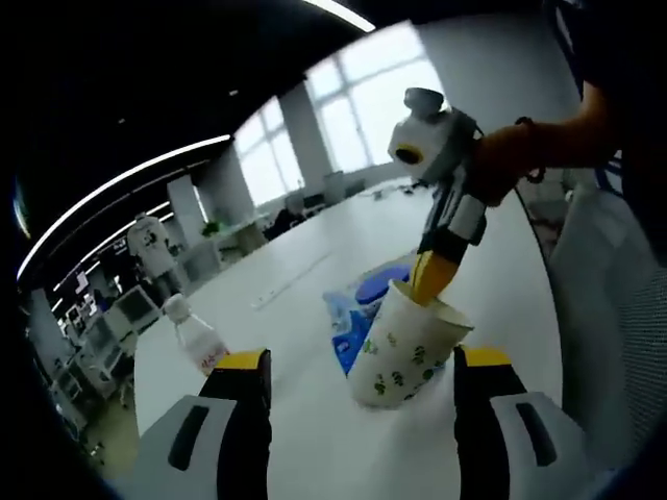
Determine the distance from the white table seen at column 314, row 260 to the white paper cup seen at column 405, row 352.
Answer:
557 mm
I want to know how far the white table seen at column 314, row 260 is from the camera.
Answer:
665 mm
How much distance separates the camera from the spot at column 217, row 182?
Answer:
4802 mm
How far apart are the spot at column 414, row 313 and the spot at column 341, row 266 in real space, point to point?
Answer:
448 mm
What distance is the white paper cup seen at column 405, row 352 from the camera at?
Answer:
133 mm
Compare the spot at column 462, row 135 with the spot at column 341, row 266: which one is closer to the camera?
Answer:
the spot at column 462, row 135
